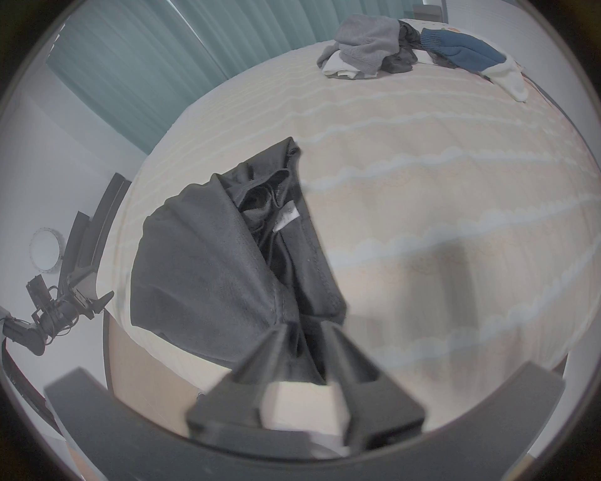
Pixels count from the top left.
[INFO] sensor-to-spot at (283, 173) distance: 7.6 inches
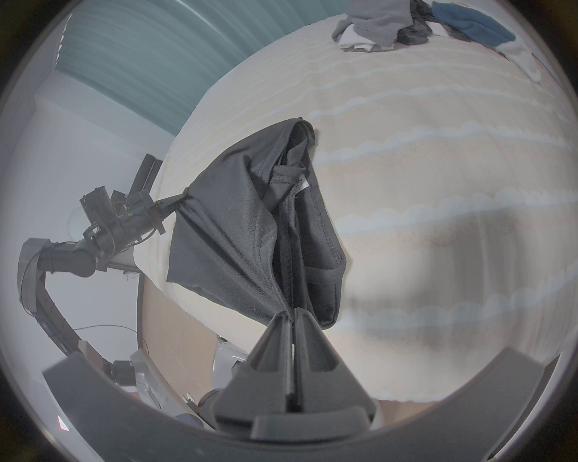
[INFO] sensor-to-spot at (174, 156) distance: 23.2 inches
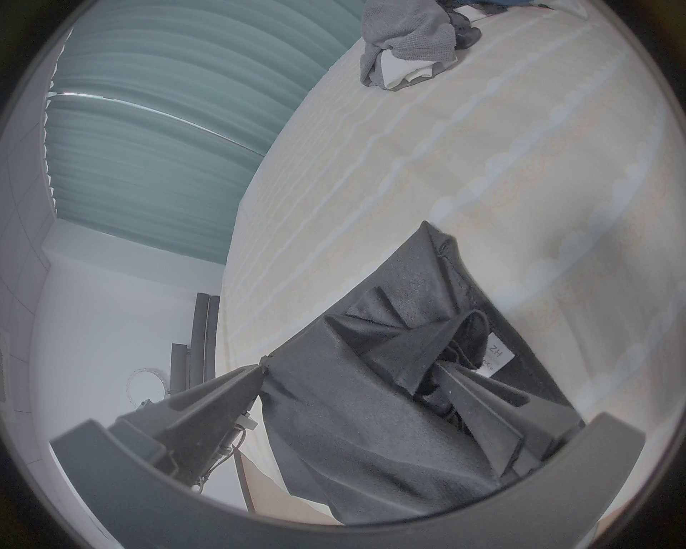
[INFO] sensor-to-spot at (471, 240) distance: 4.4 inches
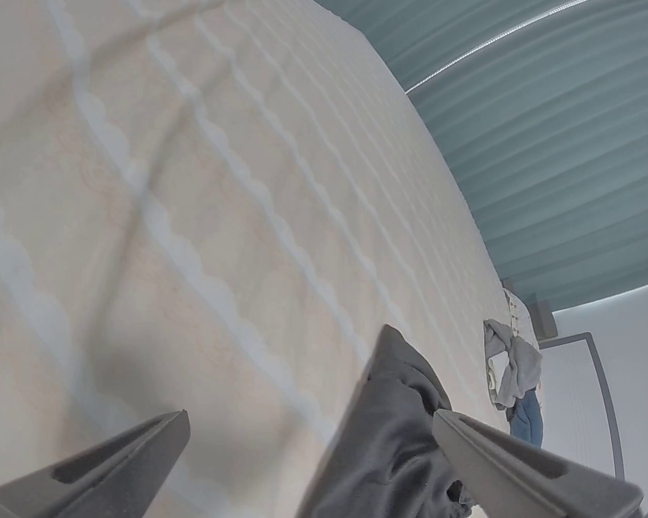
[INFO] sensor-to-spot at (363, 121) distance: 16.6 inches
